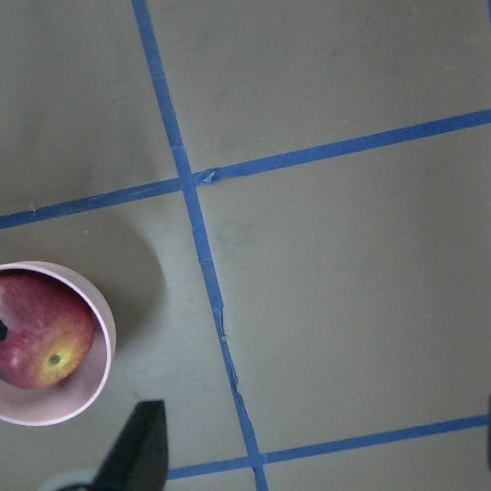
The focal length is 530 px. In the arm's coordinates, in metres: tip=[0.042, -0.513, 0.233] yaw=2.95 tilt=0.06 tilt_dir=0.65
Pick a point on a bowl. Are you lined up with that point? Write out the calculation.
Bowl: pixel (55, 404)
Going straight down, the gripper lands at: (316, 248)
Offset right in the image ≈ -0.190 m
Offset up in the image ≈ -0.104 m
Image right, in the arm's axes = (cos(yaw), sin(yaw)) = (cos(2.95), sin(2.95)) = (-0.982, 0.190)
Image up, in the arm's axes = (-sin(yaw), cos(yaw)) = (-0.190, -0.982)
Move = offset right × image right + offset up × image up = -0.190 × (-0.982, 0.190) + (-0.104) × (-0.190, -0.982) = (0.206, 0.066) m
Target = tip + move = (0.042, -0.513) + (0.206, 0.066) = (0.248, -0.447) m
Length of the move = √(0.206² + 0.066²) = 0.216 m
Lined up (within 0.02 m)? 0.216 ≥ 0.02, so no
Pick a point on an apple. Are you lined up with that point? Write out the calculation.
Apple: pixel (32, 332)
Going straight down, the gripper lands at: (316, 248)
Offset right in the image ≈ -0.185 m
Offset up in the image ≈ -0.039 m
Image right, in the arm's axes = (cos(yaw), sin(yaw)) = (cos(2.95), sin(2.95)) = (-0.982, 0.190)
Image up, in the arm's axes = (-sin(yaw), cos(yaw)) = (-0.190, -0.982)
Move = offset right × image right + offset up × image up = -0.185 × (-0.982, 0.190) + (-0.039) × (-0.190, -0.982) = (0.189, 0.003) m
Target = tip + move = (0.042, -0.513) + (0.189, 0.003) = (0.231, -0.510) m
Length of the move = √(0.189² + 0.003²) = 0.189 m
Lined up (within 0.02 m)? 0.189 ≥ 0.02, so no
